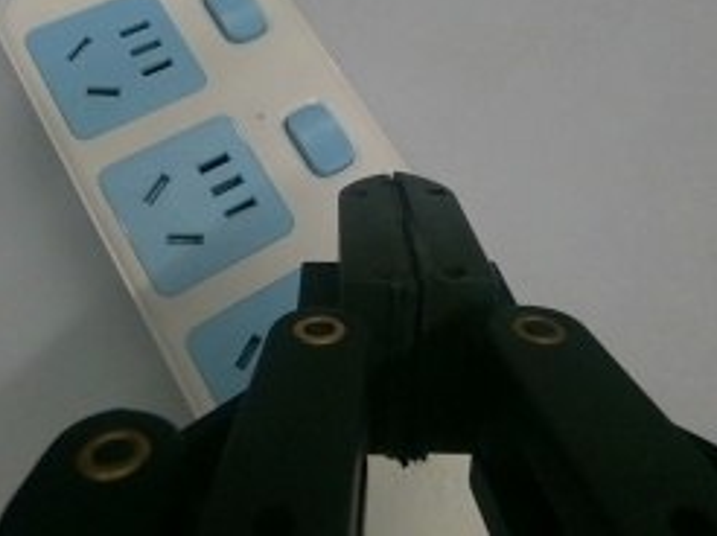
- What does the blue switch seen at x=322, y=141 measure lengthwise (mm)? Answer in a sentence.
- End to end, the blue switch seen at x=322, y=141 spans about 19 mm.
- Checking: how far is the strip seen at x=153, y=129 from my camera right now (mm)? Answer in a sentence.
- In camera coordinates, the strip seen at x=153, y=129 has a depth of 149 mm.
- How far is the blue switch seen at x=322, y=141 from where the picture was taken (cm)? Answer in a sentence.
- Measured from the camera, the blue switch seen at x=322, y=141 is 15.4 cm away.
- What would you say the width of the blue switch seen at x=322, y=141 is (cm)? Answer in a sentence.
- The blue switch seen at x=322, y=141 has a width of 1.2 cm.
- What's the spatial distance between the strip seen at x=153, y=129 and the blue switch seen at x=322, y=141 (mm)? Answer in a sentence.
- The straight-line distance between the strip seen at x=153, y=129 and the blue switch seen at x=322, y=141 is 40 mm.
